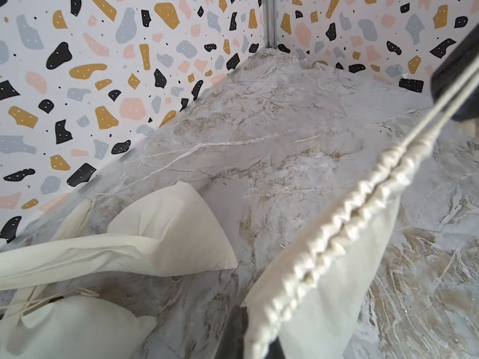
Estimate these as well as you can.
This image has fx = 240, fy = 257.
In the image from the wrist camera, what shift lines the gripper up on the cream cloth soil bag at column 68, row 345?
(A) left: 19.3 centimetres and up: 17.4 centimetres
(B) right: 19.3 centimetres and up: 17.4 centimetres
(C) left: 19.3 centimetres and down: 17.4 centimetres
(D) right: 19.3 centimetres and down: 17.4 centimetres
Answer:
(C)
Looking down the gripper's axis, how far ahead of the tips is the cream cloth soil bag at column 68, row 345?
(A) 9.3 centimetres
(B) 20.6 centimetres
(C) 13.8 centimetres
(D) 6.2 centimetres
Answer:
(A)
